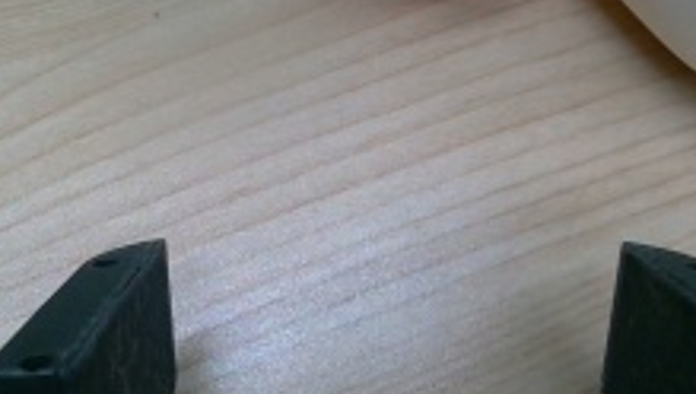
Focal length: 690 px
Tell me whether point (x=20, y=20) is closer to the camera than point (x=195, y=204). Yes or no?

No

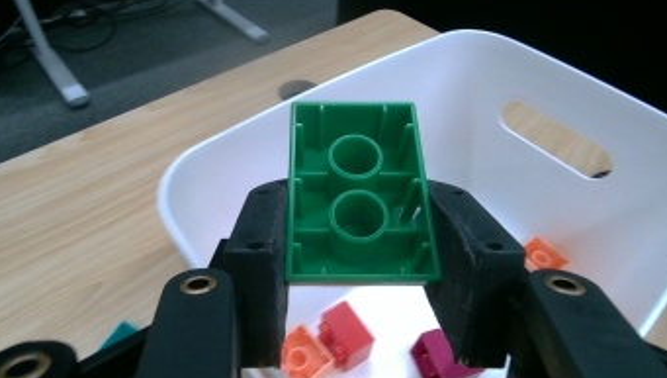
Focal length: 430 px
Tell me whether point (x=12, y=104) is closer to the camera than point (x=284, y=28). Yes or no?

Yes

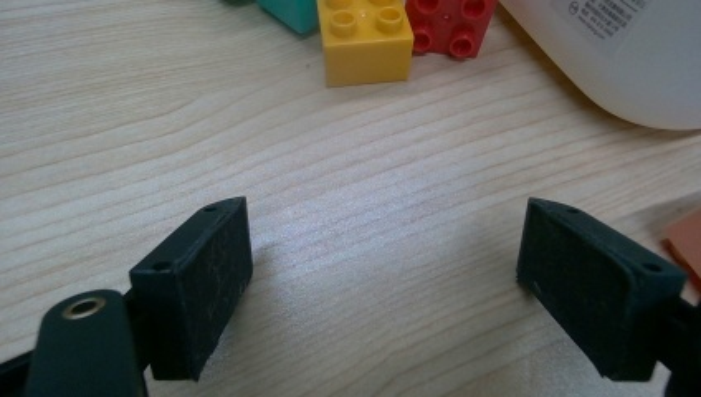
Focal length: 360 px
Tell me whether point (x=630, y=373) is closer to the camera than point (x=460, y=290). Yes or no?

Yes

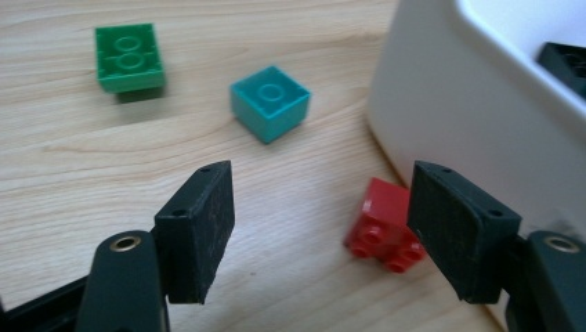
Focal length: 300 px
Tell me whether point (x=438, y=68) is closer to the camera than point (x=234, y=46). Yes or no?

Yes

